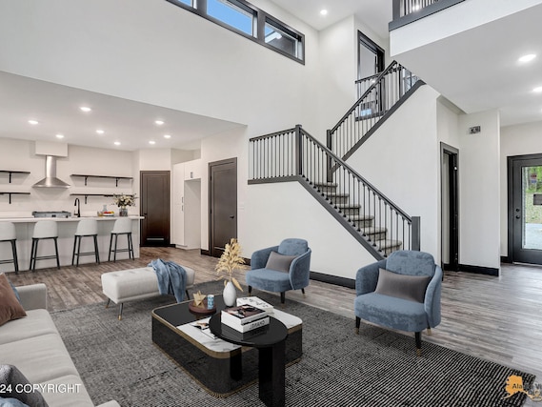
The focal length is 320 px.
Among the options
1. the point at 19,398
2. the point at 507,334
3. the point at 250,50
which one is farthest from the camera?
the point at 250,50

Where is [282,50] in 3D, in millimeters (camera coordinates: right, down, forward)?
(286, -3697, 7783)

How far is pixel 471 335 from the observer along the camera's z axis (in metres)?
3.28

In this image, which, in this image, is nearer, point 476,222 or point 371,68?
point 476,222

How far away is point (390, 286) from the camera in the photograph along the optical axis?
11.0 feet

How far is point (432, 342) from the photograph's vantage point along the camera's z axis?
3110 mm

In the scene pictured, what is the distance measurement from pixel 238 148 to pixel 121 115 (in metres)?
2.46

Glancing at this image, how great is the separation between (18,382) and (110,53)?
530 cm

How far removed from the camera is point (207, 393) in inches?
92.2

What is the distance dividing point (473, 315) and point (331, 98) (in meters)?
6.23

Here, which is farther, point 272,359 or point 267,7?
point 267,7

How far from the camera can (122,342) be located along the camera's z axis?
317 cm

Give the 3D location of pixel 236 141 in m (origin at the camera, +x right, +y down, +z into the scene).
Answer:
(-0.79, -1.44, 7.48)

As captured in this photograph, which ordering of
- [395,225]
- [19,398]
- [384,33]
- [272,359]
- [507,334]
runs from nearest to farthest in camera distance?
[19,398] → [272,359] → [507,334] → [395,225] → [384,33]

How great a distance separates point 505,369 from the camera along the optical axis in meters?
2.57

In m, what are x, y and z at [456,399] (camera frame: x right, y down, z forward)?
(1.30, 1.37, 2.20)

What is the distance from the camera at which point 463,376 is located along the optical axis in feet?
8.20

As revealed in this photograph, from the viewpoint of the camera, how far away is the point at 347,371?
259 cm

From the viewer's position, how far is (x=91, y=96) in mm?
5228

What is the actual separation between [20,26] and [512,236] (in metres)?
9.79

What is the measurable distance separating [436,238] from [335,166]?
273cm

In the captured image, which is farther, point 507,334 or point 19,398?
point 507,334

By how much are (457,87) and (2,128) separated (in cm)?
907
